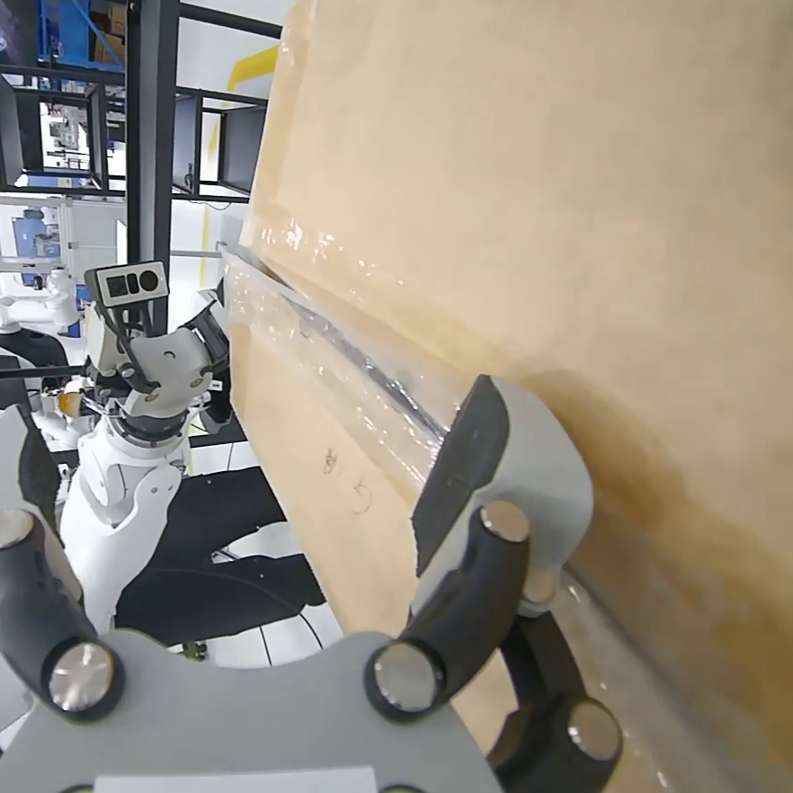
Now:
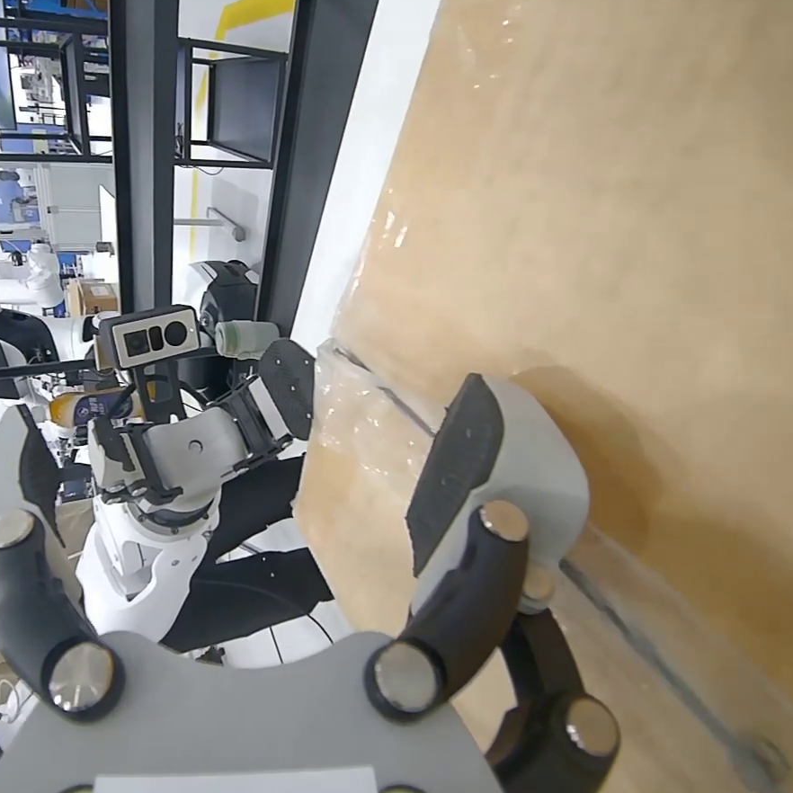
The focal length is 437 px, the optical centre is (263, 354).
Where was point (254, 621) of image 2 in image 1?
[248, 619]
